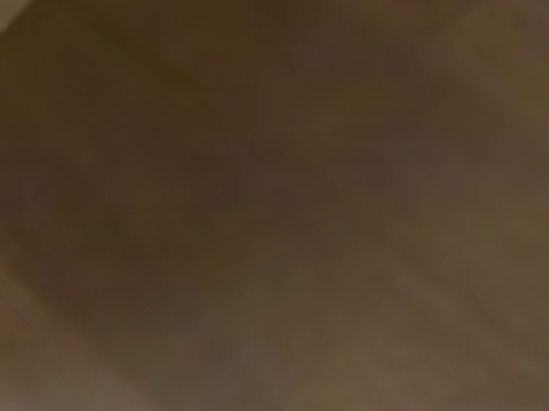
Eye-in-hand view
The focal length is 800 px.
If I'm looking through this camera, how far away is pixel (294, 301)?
492 mm.
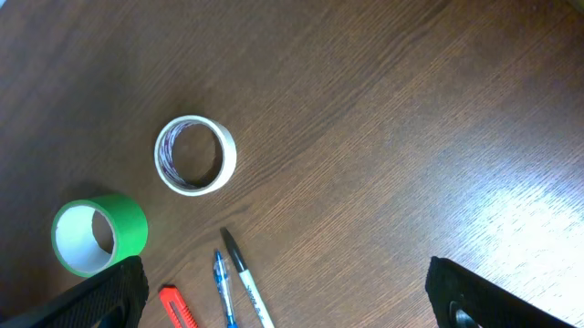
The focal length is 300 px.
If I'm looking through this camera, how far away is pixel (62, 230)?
343 mm.
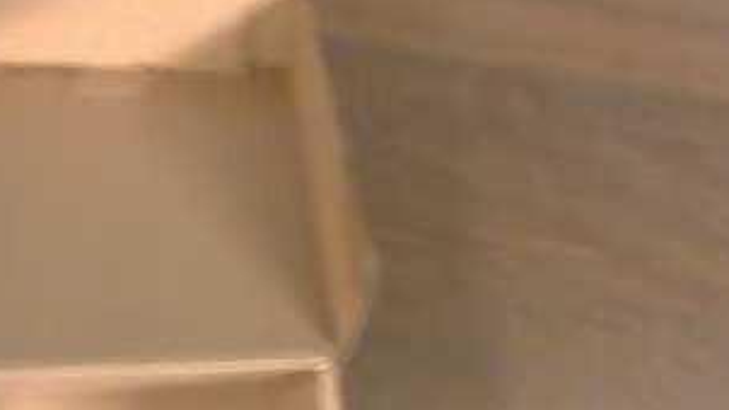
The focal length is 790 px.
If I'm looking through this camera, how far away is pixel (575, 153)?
369 mm.
